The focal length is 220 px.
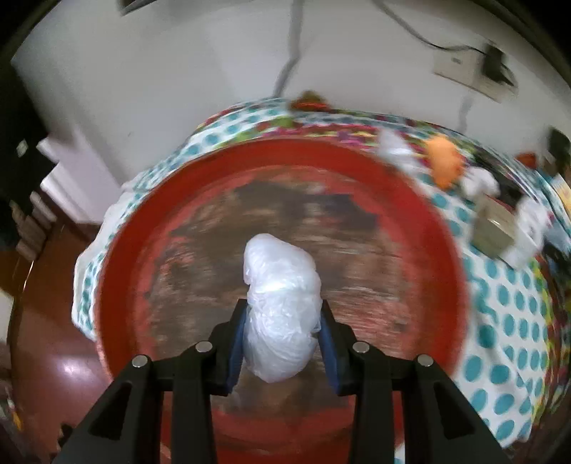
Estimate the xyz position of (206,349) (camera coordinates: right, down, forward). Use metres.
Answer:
(-0.028, 0.038, 0.072)

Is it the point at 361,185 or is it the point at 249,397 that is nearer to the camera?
the point at 249,397

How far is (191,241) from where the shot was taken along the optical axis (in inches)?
8.58

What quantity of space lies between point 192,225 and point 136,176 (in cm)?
55.0

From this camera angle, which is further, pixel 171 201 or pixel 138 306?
pixel 171 201

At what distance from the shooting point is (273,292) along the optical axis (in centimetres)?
10.3

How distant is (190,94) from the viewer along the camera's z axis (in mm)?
367

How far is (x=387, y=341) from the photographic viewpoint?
0.145 meters

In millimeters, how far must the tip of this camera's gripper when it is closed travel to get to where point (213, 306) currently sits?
77

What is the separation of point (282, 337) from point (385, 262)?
0.131 m

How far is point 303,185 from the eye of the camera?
0.793ft

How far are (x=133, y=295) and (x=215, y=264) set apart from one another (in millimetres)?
100

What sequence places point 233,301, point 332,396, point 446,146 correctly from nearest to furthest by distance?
point 332,396 < point 233,301 < point 446,146

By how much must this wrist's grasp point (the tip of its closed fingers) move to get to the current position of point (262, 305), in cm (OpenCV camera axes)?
(-0.9, -0.7, -2.9)

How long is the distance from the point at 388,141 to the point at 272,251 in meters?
0.214

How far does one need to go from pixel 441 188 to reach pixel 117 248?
385 mm

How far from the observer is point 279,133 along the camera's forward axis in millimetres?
293

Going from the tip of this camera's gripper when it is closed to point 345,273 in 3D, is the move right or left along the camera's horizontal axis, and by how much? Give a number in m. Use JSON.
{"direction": "right", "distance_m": 0.054}

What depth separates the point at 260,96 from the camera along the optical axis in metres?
0.363

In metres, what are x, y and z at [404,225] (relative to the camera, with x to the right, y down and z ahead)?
(0.123, -0.021, 0.194)

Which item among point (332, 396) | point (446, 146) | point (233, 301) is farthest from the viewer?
point (446, 146)

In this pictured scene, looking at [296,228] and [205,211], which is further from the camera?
[205,211]

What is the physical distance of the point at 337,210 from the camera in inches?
8.61

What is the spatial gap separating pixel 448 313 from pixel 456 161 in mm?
179

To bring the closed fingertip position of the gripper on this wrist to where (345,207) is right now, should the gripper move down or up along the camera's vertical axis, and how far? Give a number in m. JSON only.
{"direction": "up", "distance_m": 0.076}

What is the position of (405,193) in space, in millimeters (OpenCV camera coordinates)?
(121, -51, 185)

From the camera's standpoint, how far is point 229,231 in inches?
8.58
